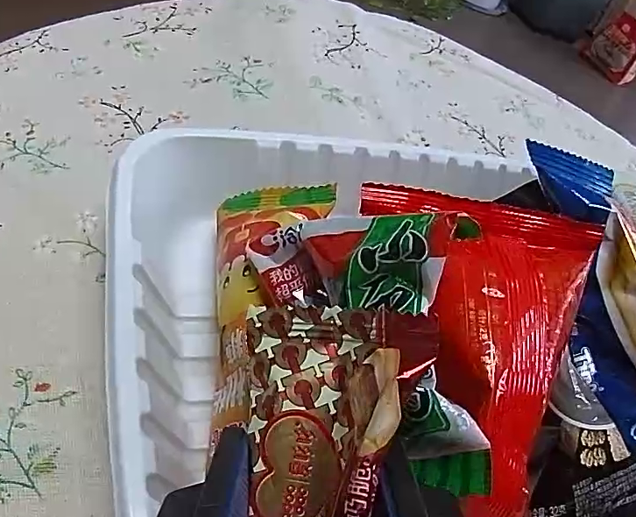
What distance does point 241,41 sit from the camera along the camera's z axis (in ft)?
1.063

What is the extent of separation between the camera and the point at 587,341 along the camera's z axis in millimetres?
172

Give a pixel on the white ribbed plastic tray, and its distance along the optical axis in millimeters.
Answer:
[159,308], 170 millimeters

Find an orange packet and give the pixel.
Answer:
(237, 273)

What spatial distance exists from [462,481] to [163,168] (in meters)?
0.150

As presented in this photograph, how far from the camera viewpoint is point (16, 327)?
166 millimetres

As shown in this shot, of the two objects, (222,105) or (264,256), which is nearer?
(264,256)

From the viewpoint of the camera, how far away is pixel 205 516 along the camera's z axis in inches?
3.32

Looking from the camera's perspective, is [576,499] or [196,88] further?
[196,88]

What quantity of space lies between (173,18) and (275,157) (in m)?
0.182

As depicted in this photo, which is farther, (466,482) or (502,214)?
(502,214)

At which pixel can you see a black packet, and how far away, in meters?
[588,475], 0.148 meters

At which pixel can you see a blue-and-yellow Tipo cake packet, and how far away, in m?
[632,308], 0.179 m

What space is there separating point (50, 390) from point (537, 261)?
15.8 centimetres

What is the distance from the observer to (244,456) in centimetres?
10.9

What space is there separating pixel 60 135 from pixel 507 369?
216 mm

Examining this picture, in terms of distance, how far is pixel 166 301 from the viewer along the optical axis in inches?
7.16

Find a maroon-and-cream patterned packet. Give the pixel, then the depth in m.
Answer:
(325, 440), 0.120 m

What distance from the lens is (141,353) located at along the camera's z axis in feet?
0.474

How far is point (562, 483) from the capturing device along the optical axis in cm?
15.0

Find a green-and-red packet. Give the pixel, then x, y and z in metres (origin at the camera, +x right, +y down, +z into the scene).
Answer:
(386, 265), at (0.018, 0.002, 0.144)

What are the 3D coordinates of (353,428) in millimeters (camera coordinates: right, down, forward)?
(8, 39, 121)

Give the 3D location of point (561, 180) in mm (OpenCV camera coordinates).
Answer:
(98, -33, 203)
